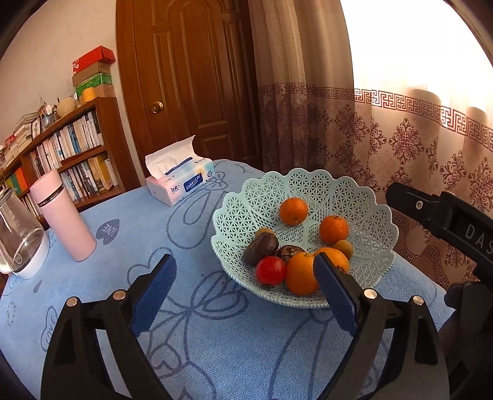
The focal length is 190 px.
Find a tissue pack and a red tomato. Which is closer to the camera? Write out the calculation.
Tissue pack: at (180, 182), depth ≈ 34.8 cm
Red tomato: at (270, 271), depth ≈ 16.0 cm
Compare the depths: 16.0 < 34.8
Answer: red tomato
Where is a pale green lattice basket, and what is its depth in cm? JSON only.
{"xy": [364, 197], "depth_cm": 22.7}
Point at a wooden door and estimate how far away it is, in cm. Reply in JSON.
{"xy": [191, 77], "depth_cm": 89.7}
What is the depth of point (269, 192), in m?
0.287
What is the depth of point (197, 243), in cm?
25.8
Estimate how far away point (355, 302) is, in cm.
6.1
